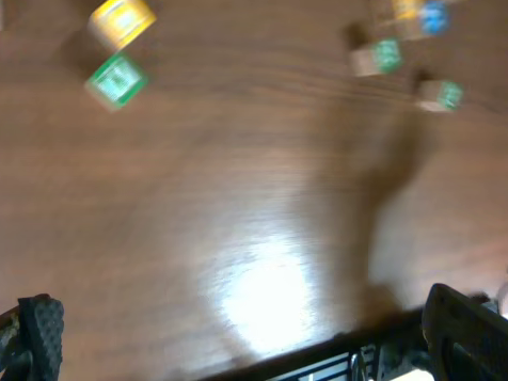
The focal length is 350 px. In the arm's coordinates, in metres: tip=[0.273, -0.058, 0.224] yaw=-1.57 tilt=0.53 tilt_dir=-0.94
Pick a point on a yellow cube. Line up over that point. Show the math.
Yellow cube: pixel (123, 17)
Where the gripper would land: (116, 188)
Error right in the image ≈ 0.005 m
Error up in the image ≈ 0.134 m
Image right, in the arm's axes = (cos(yaw), sin(yaw)) = (cos(-1.57), sin(-1.57)) = (0.001, -1.000)
Image up, in the arm's axes = (-sin(yaw), cos(yaw)) = (1.000, 0.001)
Move = error right × image right + error up × image up = 0.005 × (0.001, -1.000) + 0.134 × (1.000, 0.001) = (0.134, -0.005) m
Goal = tip + move = (0.273, -0.058) + (0.134, -0.005) = (0.407, -0.063) m
Length of the move = √(0.134² + (-0.005)²) = 0.134 m
Lined up already (within 0.02 m)? 0.134 ≥ 0.02, so no
